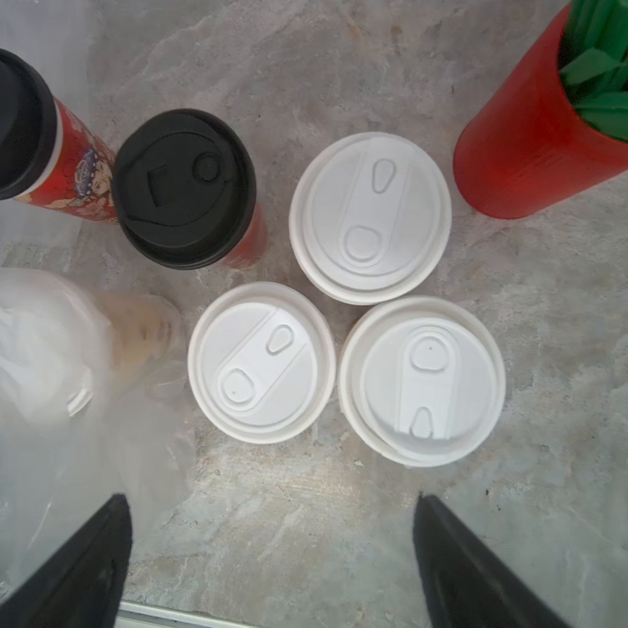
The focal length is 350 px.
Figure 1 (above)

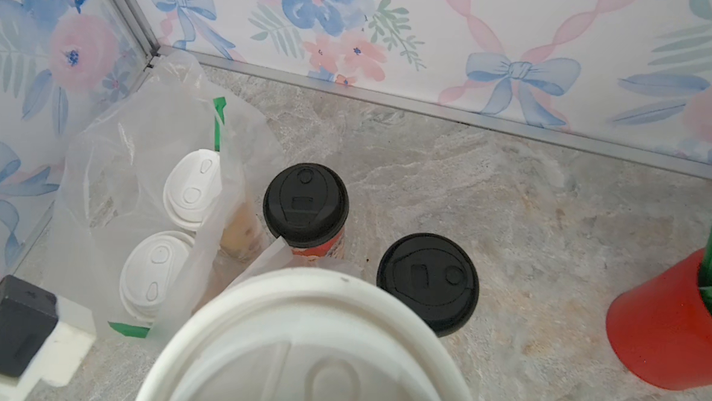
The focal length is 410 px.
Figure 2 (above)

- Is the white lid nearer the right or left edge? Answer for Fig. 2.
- left
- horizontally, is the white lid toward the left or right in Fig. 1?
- right
